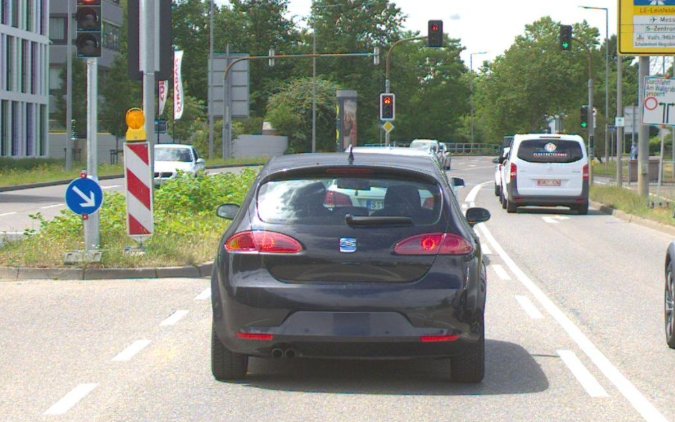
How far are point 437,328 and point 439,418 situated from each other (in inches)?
33.7

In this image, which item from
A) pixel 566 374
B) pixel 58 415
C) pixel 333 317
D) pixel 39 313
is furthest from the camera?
pixel 39 313

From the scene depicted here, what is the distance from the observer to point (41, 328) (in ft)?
59.6

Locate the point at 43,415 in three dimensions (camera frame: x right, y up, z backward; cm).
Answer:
(-162, -112, -1237)

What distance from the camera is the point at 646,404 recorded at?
13217 mm

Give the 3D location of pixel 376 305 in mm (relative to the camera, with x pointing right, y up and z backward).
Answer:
(233, -556, -13123)

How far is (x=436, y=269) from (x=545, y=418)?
1.24 metres

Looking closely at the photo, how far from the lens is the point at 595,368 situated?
15.3 meters

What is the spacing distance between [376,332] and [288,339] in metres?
0.53

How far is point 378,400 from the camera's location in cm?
1332

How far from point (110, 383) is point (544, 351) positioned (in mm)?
3835

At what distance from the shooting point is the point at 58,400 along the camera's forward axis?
518 inches

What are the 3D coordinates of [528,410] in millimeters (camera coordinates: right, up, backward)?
(1118, -1160, -13046)

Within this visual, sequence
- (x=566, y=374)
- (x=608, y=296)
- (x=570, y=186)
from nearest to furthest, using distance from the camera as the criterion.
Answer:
(x=566, y=374)
(x=608, y=296)
(x=570, y=186)

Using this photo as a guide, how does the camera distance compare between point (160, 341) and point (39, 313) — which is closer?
point (160, 341)

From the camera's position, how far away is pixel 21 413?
12.5 metres

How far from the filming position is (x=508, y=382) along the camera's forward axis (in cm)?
1438

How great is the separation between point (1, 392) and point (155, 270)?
33.9 ft

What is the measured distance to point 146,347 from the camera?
1635 cm

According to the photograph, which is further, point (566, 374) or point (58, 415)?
point (566, 374)

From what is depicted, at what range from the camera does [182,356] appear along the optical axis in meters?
15.9

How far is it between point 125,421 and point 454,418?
183 centimetres

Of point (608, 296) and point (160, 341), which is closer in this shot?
point (160, 341)
